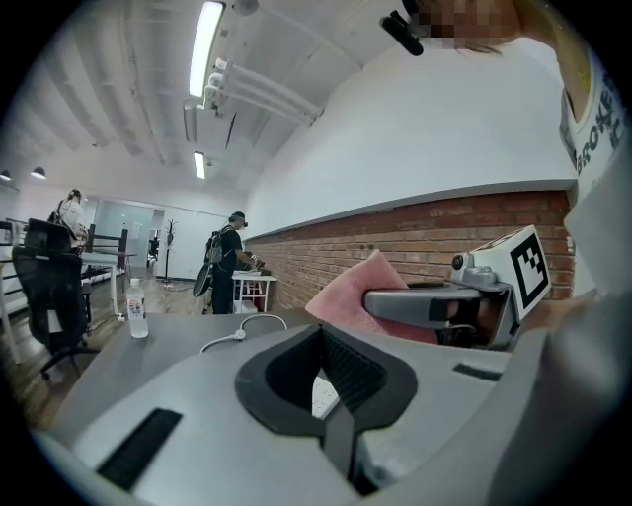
Q1. Let me know the depth of the spot at pixel (x=196, y=201). Report lengths in meters.
A1. 3.74 m.

Q2. depth from camera for the spot at pixel (x=190, y=305)
Report lengths in meters.
A2. 2.27 m.

Q3. The spot at pixel (x=418, y=133) is how far from the camera (meters)?
A3. 0.59 m.

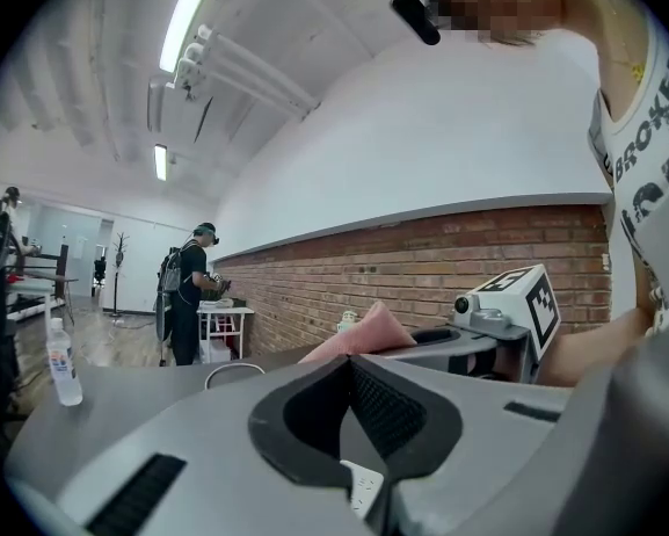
Q4. Let me know the depth of the spot at pixel (x=477, y=195). Report lengths in meters.
A4. 0.50 m.

Q5. depth from camera for the spot at pixel (x=441, y=183)
Report lengths in meters.
A5. 0.59 m.

Q6. The spot at pixel (x=326, y=179) is how far from the camera (meters)?
A6. 1.10 m.

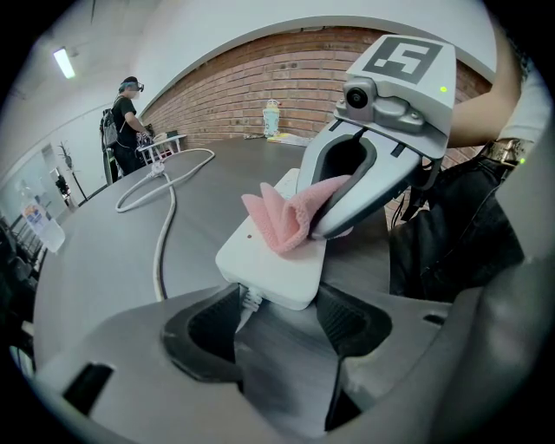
Q7. Let me know the depth of the spot at pixel (x=270, y=266). Report lengths in meters.
A7. 0.10 m.

Q8. depth from camera for the spot at pixel (x=284, y=101)
Report lengths in meters.
A8. 0.64 m.

Q9. The spot at pixel (x=367, y=212) is how far from the camera (meters)?
A9. 0.10 m.

